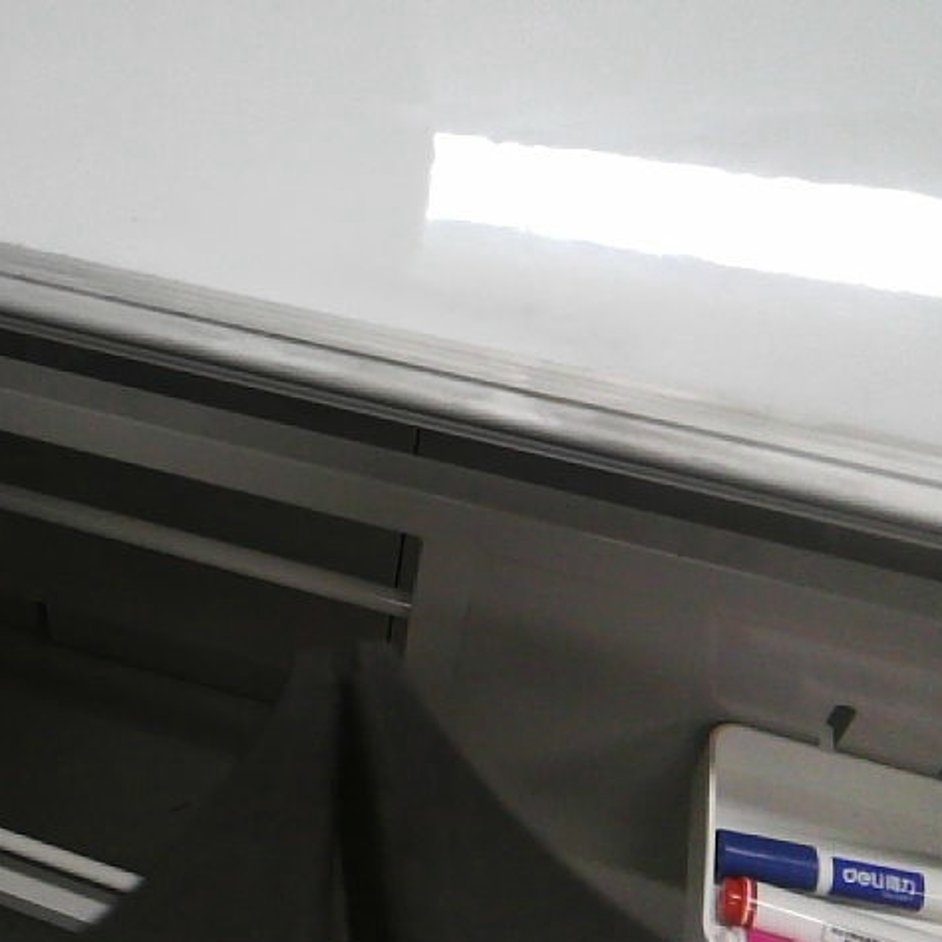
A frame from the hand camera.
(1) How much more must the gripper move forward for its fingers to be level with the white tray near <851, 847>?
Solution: approximately 16.2 centimetres
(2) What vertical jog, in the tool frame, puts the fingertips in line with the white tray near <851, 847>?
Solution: down by 16.8 centimetres
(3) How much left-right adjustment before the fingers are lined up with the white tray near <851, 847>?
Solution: right by 17.0 centimetres
